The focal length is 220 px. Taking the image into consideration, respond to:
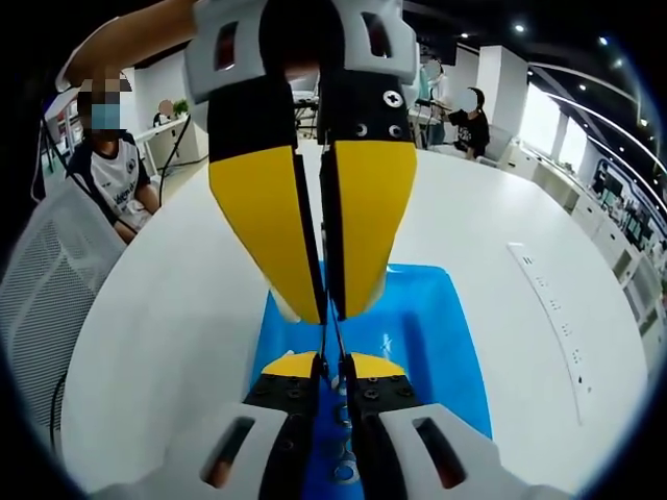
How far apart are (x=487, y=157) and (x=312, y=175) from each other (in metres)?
1.992

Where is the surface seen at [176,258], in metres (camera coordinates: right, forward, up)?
(-0.186, 0.210, -0.005)

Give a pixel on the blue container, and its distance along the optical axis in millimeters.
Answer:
[438, 344], 134 millimeters

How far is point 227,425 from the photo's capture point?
0.143ft

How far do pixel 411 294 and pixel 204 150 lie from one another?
3.598m

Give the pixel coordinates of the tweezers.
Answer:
[339, 331]

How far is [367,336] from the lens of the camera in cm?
16.1

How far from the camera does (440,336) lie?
13.4cm

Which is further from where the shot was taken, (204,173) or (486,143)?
(486,143)

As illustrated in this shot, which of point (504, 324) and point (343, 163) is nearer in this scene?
point (343, 163)

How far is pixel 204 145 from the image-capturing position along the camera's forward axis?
261.4 cm

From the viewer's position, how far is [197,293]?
0.589ft

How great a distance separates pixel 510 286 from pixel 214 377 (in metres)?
0.315

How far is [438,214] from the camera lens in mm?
305

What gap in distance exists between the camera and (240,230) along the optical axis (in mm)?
48

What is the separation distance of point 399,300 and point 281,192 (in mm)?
145

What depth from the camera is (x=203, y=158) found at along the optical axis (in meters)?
2.665

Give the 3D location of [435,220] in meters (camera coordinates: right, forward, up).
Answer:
(0.143, 0.291, 0.049)

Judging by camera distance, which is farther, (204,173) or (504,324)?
(204,173)
